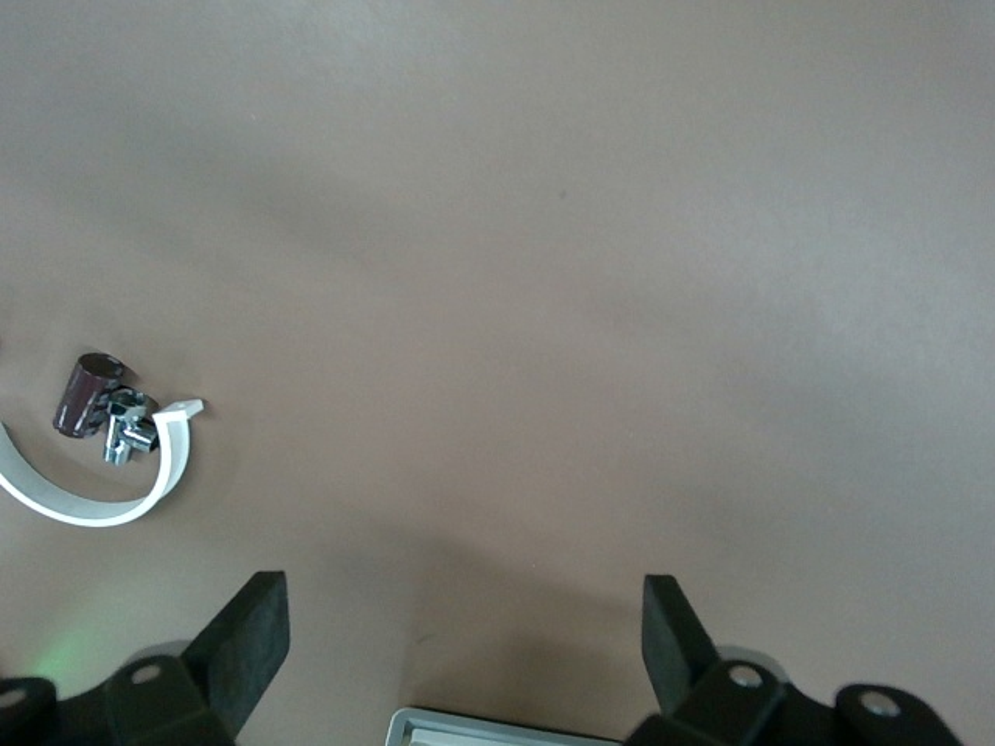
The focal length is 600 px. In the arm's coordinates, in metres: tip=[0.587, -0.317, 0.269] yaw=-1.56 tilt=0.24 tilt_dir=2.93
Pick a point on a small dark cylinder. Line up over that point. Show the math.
Small dark cylinder: pixel (92, 395)
Spot straight below the gripper: (507, 345)
Error right in the picture ≈ -0.299 m
Error up in the picture ≈ -0.029 m
Picture right, in the arm's axes = (cos(yaw), sin(yaw)) = (cos(-1.56), sin(-1.56)) = (0.011, -1.000)
Picture up, in the arm's axes = (-sin(yaw), cos(yaw)) = (1.000, 0.011)
Move = error right * picture right + error up * picture up = -0.299 * (0.011, -1.000) + (-0.029) * (1.000, 0.011) = (-0.032, 0.299) m
Target = tip + move = (0.587, -0.317) + (-0.032, 0.299) = (0.555, -0.018) m
Length of the move = sqrt((-0.032)^2 + 0.299^2) = 0.301 m
Lined up before the move (within 0.02 m)? 0.301 >= 0.02, so no
